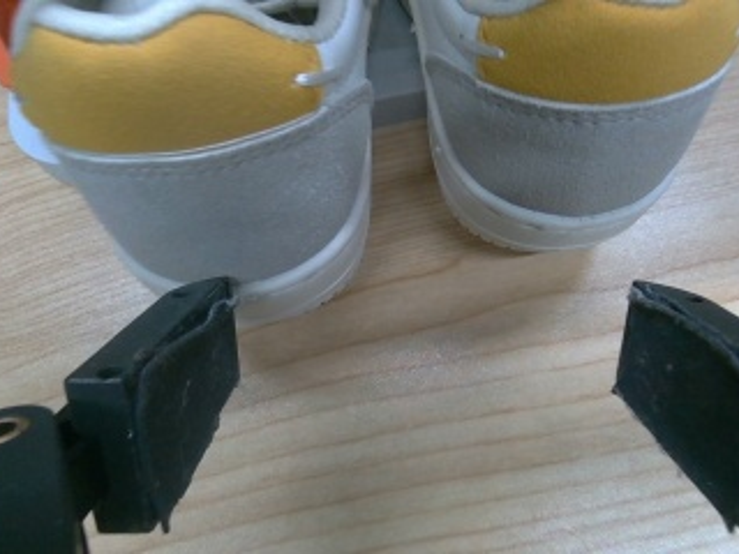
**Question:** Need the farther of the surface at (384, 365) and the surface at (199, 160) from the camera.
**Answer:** the surface at (384, 365)

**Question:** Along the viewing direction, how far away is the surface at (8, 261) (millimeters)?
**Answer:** 150 mm

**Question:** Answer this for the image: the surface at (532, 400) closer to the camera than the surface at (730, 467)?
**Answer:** no

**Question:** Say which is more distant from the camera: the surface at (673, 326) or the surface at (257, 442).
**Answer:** the surface at (257, 442)

